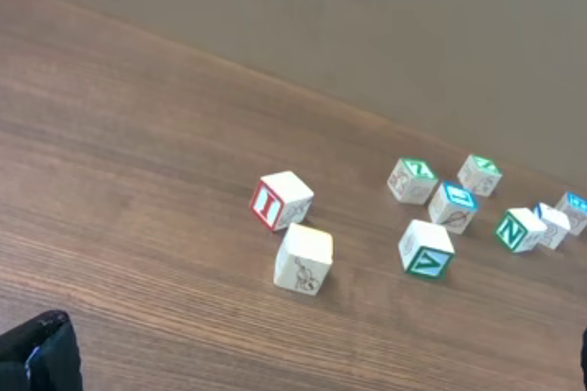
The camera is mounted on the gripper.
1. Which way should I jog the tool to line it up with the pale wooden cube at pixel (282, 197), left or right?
For the pale wooden cube at pixel (282, 197), it's left.
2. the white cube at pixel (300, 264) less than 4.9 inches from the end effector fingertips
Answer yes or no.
no
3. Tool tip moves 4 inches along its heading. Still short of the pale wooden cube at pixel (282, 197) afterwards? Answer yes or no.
yes
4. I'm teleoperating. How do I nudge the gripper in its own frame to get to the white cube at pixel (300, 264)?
The hand-frame displacement from the fingertips to the white cube at pixel (300, 264) is 1.0 inches left, 5.6 inches down and 7.9 inches forward.
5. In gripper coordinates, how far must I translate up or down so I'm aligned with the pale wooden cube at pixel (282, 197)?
For the arm to point straight at the pale wooden cube at pixel (282, 197), its up/down shift in gripper coordinates is 4.9 inches down.
